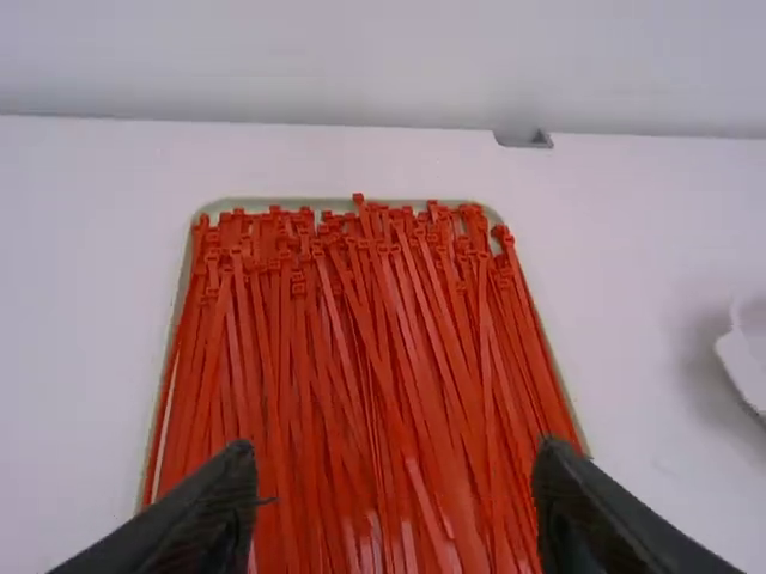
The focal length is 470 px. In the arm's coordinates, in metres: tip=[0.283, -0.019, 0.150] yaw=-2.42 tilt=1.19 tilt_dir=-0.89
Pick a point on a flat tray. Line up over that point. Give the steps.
Flat tray: pixel (207, 209)
Where the gripper would land: below the image
Error right in the image ≈ -0.135 m
Error up in the image ≈ 0.267 m
Image right, in the arm's axes = (cos(yaw), sin(yaw)) = (cos(-2.42), sin(-2.42)) = (-0.751, -0.661)
Image up, in the arm's axes = (-sin(yaw), cos(yaw)) = (0.661, -0.751)
Move = error right × image right + error up × image up = -0.135 × (-0.751, -0.661) + 0.267 × (0.661, -0.751) = (0.278, -0.111) m
Target = tip + move = (0.283, -0.019) + (0.278, -0.111) = (0.561, -0.130) m
Distance to move = √(0.278² + (-0.111)²) = 0.299 m
Lined up to begin with (within 0.02 m)? 0.299 ≥ 0.02, so no
